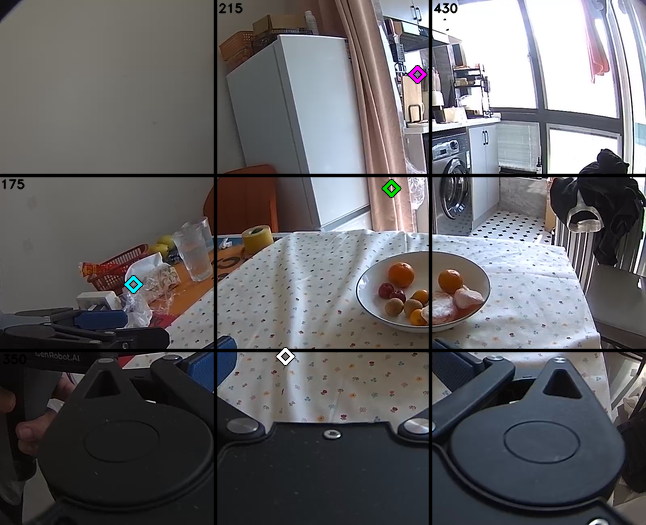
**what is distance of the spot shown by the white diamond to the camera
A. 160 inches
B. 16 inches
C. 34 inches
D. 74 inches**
B.

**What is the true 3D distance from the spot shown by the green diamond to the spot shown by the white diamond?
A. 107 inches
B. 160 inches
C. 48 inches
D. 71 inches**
C.

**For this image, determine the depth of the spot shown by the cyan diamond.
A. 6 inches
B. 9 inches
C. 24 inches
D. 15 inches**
C.

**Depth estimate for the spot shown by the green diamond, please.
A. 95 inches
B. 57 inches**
B.

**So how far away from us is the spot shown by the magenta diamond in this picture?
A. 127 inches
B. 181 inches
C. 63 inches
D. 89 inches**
D.

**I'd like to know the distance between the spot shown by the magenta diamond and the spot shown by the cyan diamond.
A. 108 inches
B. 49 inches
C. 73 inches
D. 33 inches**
A.

